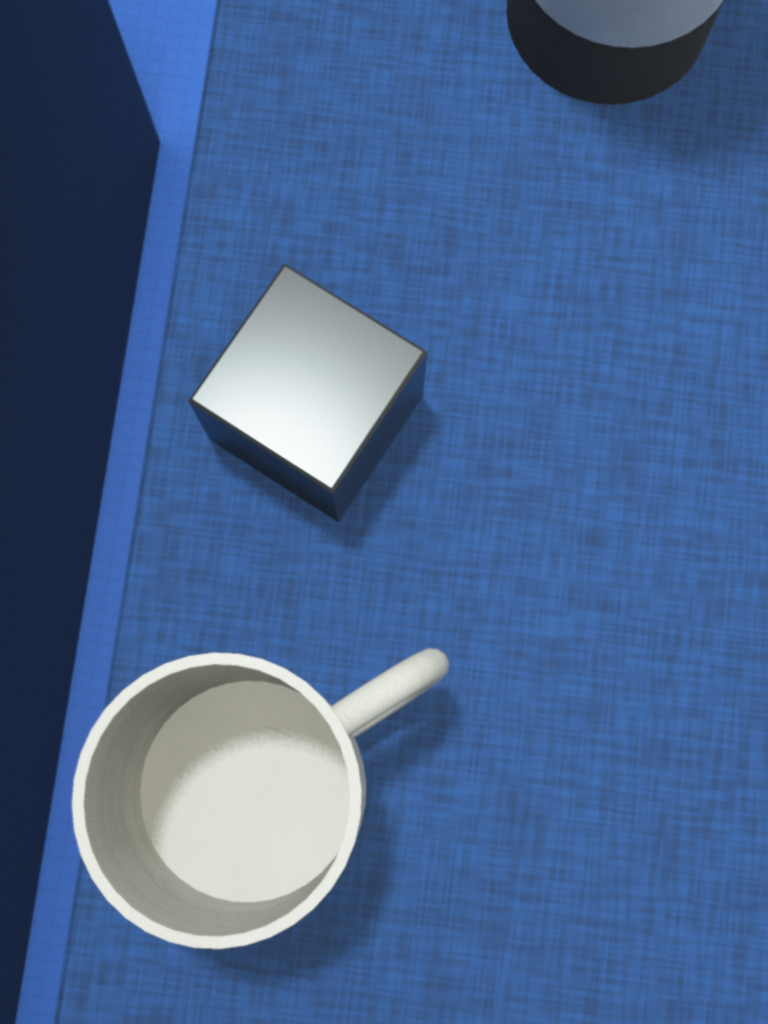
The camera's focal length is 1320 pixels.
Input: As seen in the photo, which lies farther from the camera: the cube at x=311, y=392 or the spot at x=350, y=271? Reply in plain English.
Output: The spot at x=350, y=271 is the more distant one.
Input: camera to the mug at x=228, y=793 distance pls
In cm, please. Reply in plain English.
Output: Its depth is about 43.5cm.
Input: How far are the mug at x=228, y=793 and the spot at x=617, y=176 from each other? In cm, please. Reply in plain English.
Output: Roughly 25.8cm.
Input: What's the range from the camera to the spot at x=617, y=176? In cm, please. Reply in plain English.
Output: 47.8cm or so.
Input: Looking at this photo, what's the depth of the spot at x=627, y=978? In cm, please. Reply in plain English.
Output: 42.8cm, roughly.
